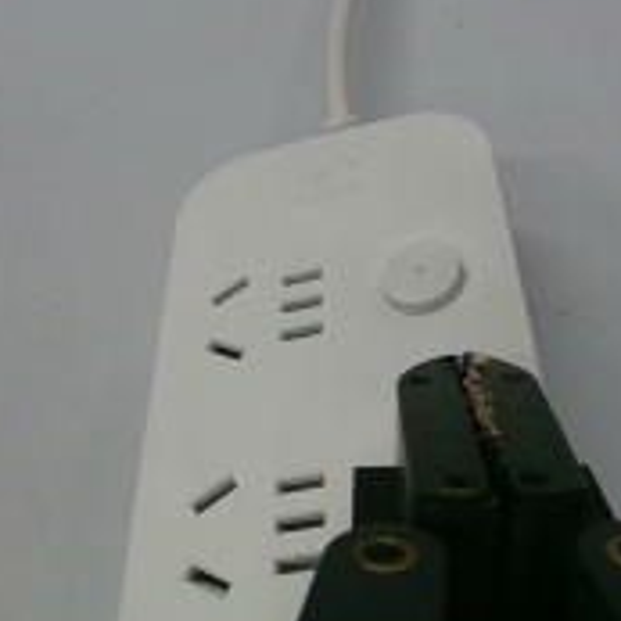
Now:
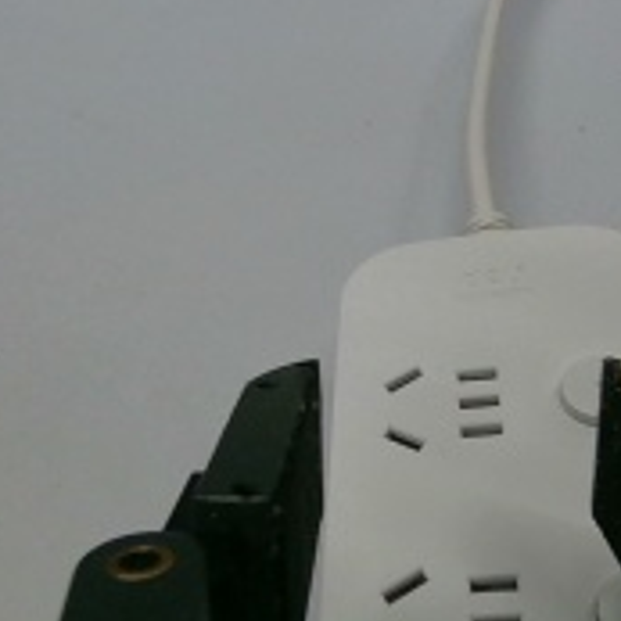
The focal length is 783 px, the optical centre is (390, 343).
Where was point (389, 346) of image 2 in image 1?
[219, 260]
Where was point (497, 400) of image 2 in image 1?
[320, 299]
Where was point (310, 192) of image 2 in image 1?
[189, 125]
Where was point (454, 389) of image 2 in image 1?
[278, 294]
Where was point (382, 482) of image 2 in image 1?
[202, 395]
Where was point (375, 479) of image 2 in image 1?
[195, 393]
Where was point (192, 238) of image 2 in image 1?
[73, 186]
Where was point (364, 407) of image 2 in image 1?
[190, 323]
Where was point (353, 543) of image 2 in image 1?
[168, 458]
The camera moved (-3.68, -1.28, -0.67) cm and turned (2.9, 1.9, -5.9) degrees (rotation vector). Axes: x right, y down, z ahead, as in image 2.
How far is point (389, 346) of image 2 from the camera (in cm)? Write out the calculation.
Match in image 1: (219, 260)
Lens distortion: small
With the camera's turn undone = (219, 260) rotated by (-2.9, -1.9, 5.9) degrees = (200, 281)
Shift in x = 200 - 389 = -189 px
Pixels from centre = 200 - 390 = -190 px
Depth = (focal length · move right - pixels from centre · move ahead) / shift = (783 · (-3.68) - (-190) · (-0.67)) / (-189) = (-2881.44 - 127.3) / (-189) = -3008.74 / (-189) = 15.9 cm
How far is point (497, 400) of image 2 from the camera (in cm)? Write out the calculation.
Match in image 1: (320, 299)
Lens distortion: small
With the camera's turn undone = (320, 299) rotated by (-2.9, -1.9, 5.9) degrees = (297, 330)
Shift in x = 297 - 497 = -200 px
Pixels from centre = 297 - 390 = -93 px
Depth = (focal length · move right - pixels from centre · move ahead) / shift = (783 · (-3.68) - (-93) · (-0.67)) / (-200) = (-2881.44 - 62.31) / (-200) = -2943.75 / (-200) = 14.7 cm
